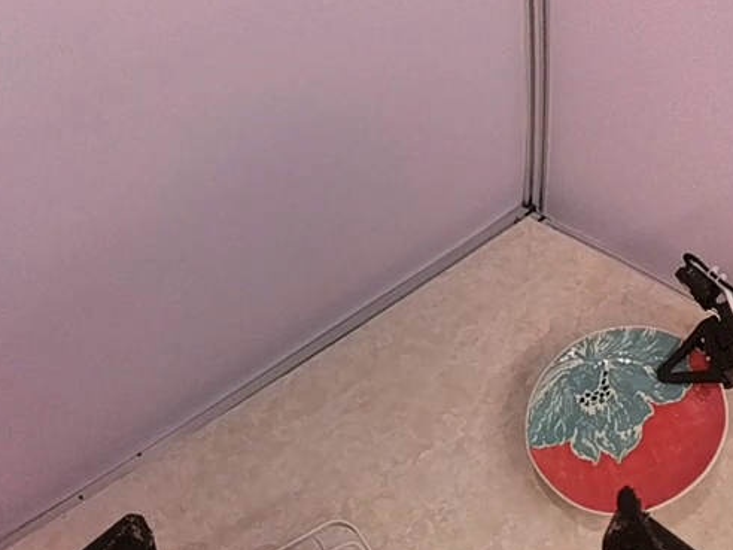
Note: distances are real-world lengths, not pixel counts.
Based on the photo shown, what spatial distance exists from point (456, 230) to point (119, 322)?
1.788ft

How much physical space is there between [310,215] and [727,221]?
59.9 cm

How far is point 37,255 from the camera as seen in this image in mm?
448

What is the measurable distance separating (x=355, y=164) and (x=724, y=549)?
632mm

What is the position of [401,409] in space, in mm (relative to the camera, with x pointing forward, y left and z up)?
(630, -43, -164)

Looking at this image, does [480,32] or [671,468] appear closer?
[671,468]

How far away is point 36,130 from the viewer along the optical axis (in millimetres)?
397

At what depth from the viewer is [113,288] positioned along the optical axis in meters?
0.52

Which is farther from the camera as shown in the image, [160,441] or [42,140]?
[160,441]

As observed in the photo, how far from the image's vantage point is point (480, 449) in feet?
1.86

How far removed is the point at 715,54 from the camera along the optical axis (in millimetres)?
542

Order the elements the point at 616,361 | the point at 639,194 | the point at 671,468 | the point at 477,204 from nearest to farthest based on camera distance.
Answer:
the point at 671,468
the point at 616,361
the point at 639,194
the point at 477,204

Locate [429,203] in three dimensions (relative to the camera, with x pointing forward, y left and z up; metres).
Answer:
(0.789, -0.096, 0.108)

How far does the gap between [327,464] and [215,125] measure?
39.5 centimetres

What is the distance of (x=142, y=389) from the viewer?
0.60 m

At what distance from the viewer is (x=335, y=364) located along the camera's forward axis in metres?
0.70

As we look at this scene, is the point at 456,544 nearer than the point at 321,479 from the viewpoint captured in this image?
Yes

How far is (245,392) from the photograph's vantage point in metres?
0.69

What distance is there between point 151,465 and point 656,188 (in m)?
0.83

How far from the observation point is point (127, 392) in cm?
59.2

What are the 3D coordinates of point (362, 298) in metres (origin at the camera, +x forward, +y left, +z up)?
(0.791, 0.006, -0.036)

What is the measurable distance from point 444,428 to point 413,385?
7.8cm

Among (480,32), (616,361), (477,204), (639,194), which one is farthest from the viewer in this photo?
(477,204)
